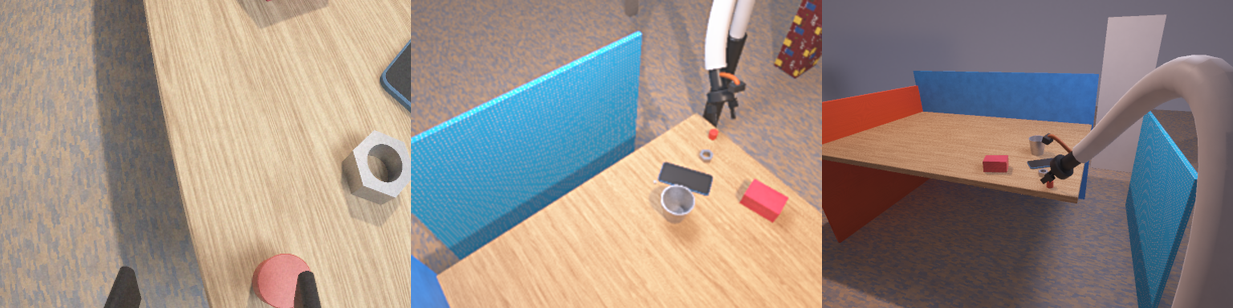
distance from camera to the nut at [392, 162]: 194 millimetres.
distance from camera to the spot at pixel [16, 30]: 1133 millimetres.
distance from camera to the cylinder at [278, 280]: 155 millimetres.
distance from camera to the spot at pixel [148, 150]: 923 millimetres.
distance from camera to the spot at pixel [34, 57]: 1072 millimetres.
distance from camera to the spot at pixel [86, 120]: 967 millimetres.
